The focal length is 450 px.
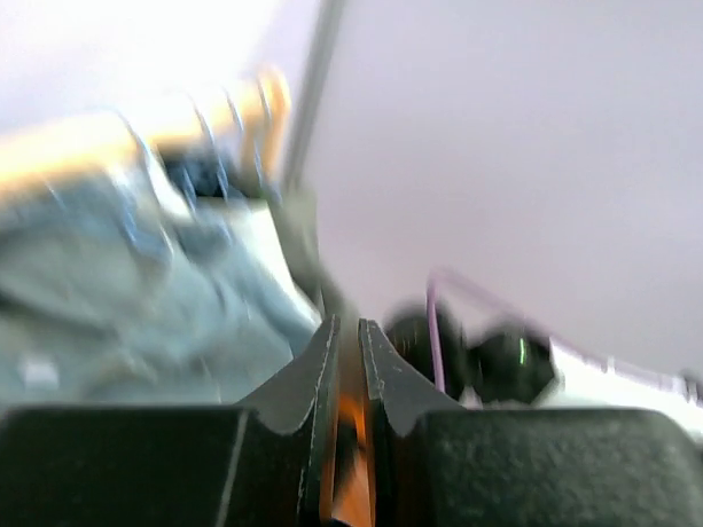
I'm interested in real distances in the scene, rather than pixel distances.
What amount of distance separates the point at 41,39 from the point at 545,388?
2.425 feet

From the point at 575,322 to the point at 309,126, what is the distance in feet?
2.164

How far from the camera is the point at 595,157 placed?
708 mm

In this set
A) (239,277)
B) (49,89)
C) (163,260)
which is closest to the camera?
(163,260)

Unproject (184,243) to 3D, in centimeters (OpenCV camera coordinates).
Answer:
(-17.3, -2.1, 46.3)

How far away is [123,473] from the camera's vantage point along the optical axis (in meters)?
0.031

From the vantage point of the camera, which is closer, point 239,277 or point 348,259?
point 239,277

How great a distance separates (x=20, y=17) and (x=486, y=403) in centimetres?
71.8

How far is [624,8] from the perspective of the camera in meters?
0.626

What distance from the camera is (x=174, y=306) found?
42.0 centimetres

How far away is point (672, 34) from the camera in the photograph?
0.610 meters

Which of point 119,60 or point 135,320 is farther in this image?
point 119,60

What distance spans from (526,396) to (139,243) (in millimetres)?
409

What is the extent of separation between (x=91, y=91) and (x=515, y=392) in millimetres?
698

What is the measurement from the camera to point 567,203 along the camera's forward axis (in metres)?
0.753

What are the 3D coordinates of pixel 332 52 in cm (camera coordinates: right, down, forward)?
(-3.8, -41.2, 87.1)

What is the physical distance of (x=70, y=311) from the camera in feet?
1.433

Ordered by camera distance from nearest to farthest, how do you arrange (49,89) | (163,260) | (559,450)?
(559,450)
(163,260)
(49,89)

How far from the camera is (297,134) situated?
97.6 cm

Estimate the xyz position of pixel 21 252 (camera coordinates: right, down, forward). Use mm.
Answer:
(-306, -10, 414)

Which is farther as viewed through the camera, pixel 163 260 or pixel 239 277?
pixel 239 277

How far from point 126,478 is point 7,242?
479 millimetres

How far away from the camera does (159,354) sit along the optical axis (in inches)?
17.28
